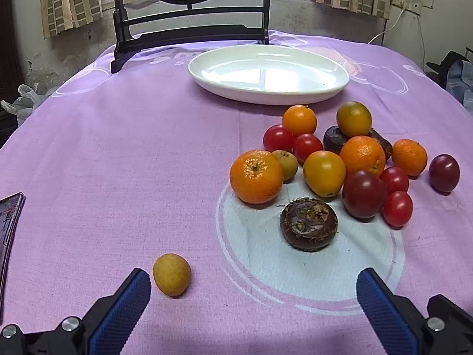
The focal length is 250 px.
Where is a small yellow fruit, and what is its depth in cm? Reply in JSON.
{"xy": [171, 270], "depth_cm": 14.4}
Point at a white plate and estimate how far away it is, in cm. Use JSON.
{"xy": [269, 74], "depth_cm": 38.5}
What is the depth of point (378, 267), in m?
0.169
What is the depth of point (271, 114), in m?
0.303
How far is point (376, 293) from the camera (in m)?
0.090
